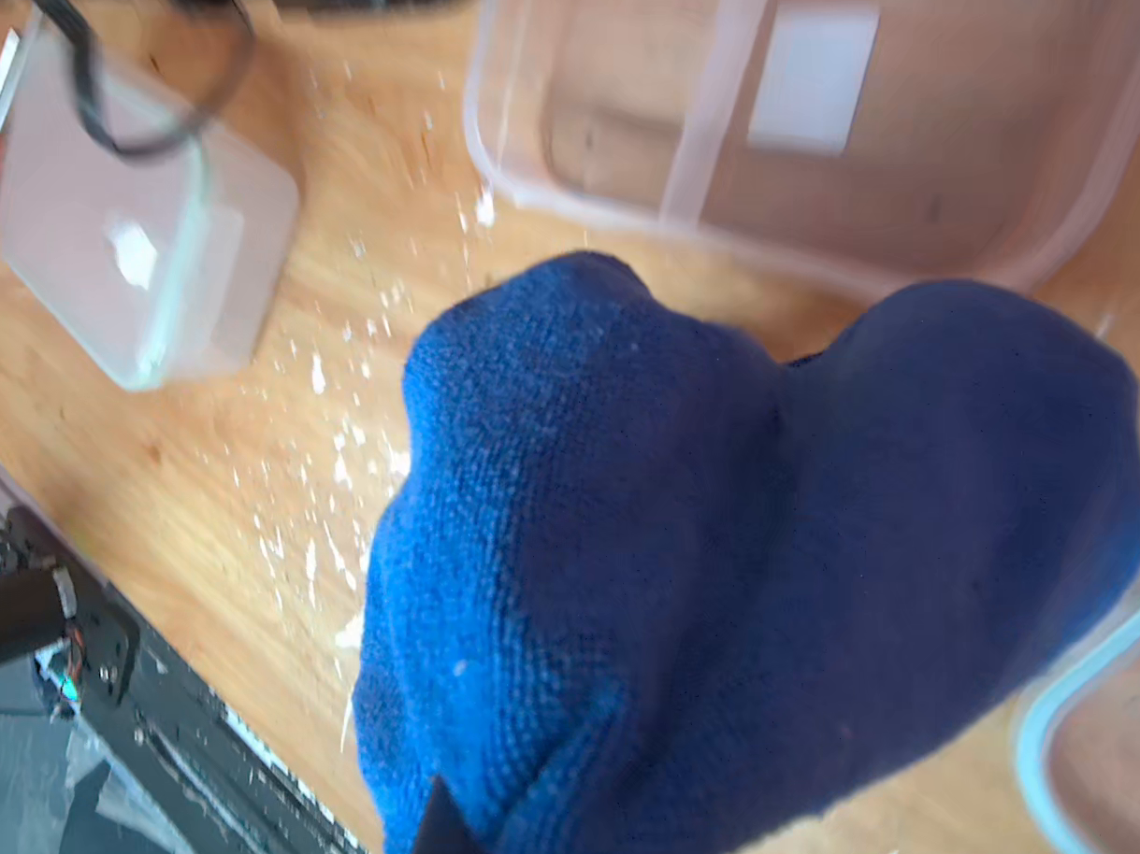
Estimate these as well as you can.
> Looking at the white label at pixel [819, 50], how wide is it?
~35 mm
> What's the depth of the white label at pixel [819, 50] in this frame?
~234 mm
